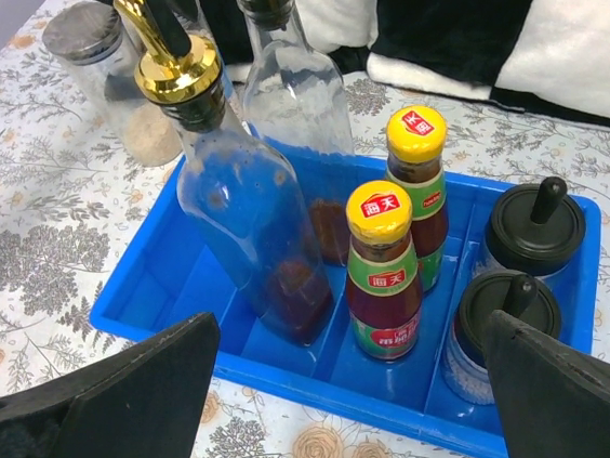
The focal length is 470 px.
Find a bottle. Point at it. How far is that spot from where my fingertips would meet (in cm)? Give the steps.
Where the fingertips would meet: pixel (348, 322), depth ≈ 14.9 cm
Bottle: pixel (382, 280), depth ≈ 26.7 cm
Ahead = object depth - fingertip depth = 26.7 - 14.9 = 11.8 cm
Right of the fingertips ≈ 1.9 cm
Down from the fingertips ≈ -0.9 cm
Straight-line distance = √(ahead² + right² + down²) = √(11.8² + 1.9² + (-0.9)²) = 12.0 cm
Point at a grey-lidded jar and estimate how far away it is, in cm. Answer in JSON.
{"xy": [87, 37], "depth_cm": 39.5}
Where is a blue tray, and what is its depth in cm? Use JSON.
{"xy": [169, 284], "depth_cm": 41.9}
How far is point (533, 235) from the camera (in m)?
0.307
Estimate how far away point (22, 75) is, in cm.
63.0
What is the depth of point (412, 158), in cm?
25.6
